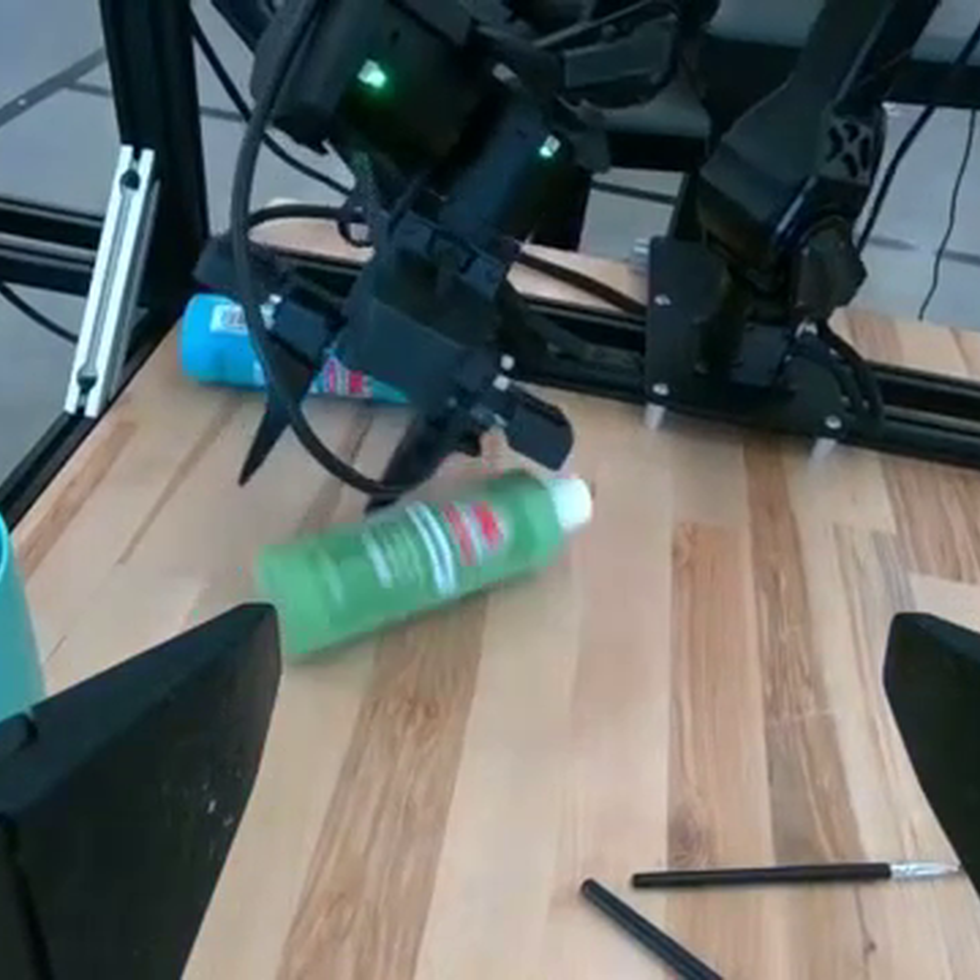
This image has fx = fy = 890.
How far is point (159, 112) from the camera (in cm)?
47.7
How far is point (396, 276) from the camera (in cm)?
35.0
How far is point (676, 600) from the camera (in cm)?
44.5
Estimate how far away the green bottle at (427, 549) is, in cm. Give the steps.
Real size ≈ 4.8 cm
Endpoints: (412, 503), (446, 603)
Apparent size = √((446 − 412)² + (603 − 503)²) = 106 px
Distance from the camera = focal length × real size ÷ apparent size = 890 × 4.8 ÷ 106 = 40.3 cm
